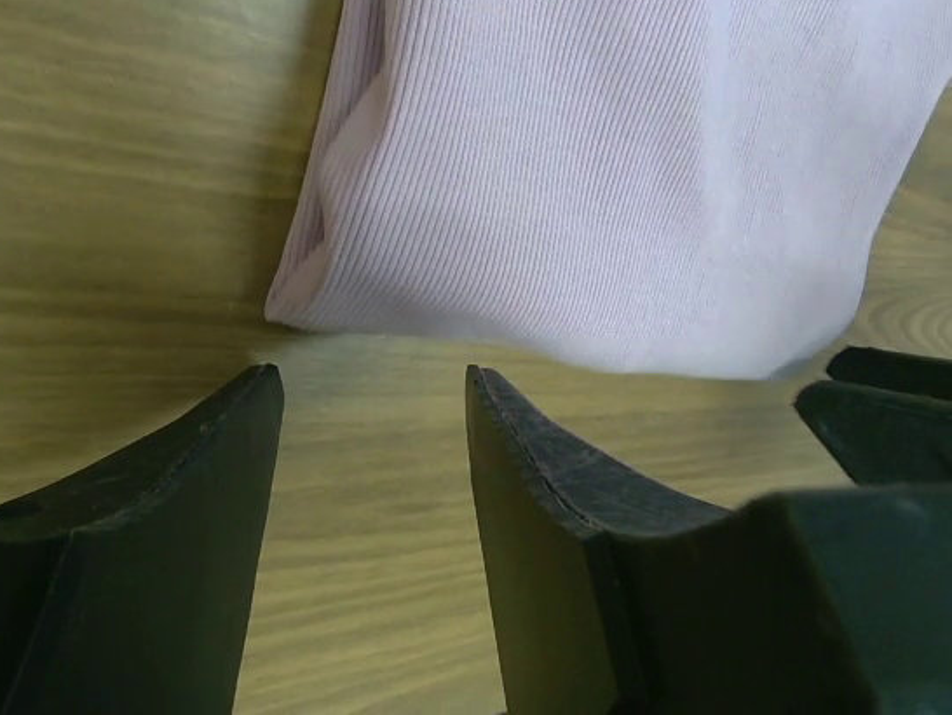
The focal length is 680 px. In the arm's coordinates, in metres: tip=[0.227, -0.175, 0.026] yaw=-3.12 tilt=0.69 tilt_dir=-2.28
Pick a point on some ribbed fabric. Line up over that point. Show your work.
Ribbed fabric: at (628, 108)
Going straight down, the gripper lands at: (338, 348)
Gap right in the picture: about 0.058 m
Gap up in the picture: about 0.055 m
Picture right, in the arm's axes = (cos(yaw), sin(yaw)) = (cos(-3.12), sin(-3.12)) = (-1.000, -0.022)
Picture up, in the arm's axes = (-sin(yaw), cos(yaw)) = (0.022, -1.000)
Move = gap right * picture right + gap up * picture up = 0.058 * (-1.000, -0.022) + 0.055 * (0.022, -1.000) = (-0.057, -0.056) m
Target = tip + move = (0.227, -0.175) + (-0.057, -0.056) = (0.170, -0.231) m
Length of the move = sqrt((-0.057)^2 + (-0.056)^2) = 0.080 m
Lined up before the move (within 0.02 m)? 0.080 >= 0.02, so no
